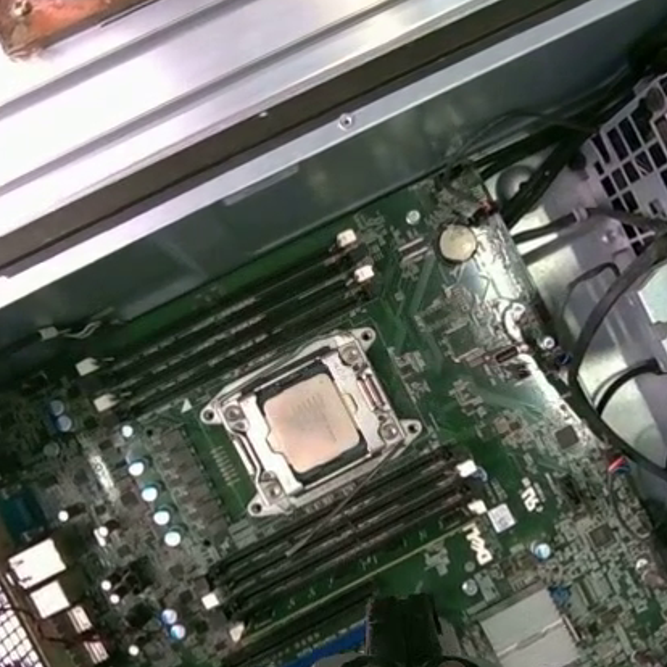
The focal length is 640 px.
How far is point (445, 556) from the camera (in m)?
0.352
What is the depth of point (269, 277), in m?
0.342
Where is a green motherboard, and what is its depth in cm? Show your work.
Position in the image: (329, 429)
Edge pixels: (95, 625), (571, 411)
Size in the image = sqrt((571 - 95)**2 + (625 - 411)**2) = 522 px
Real size ~ 28.3 cm
Depth = focal length * real size / size in the image = 640 * 28.3 / 522 = 34.7 cm
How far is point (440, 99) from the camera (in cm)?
20.8
